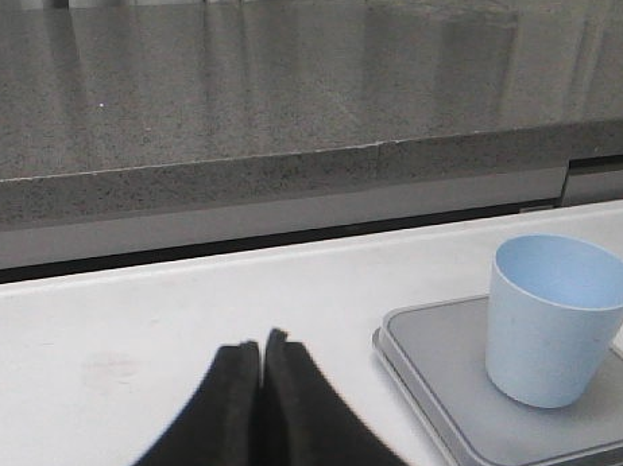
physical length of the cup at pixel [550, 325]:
3.9 in
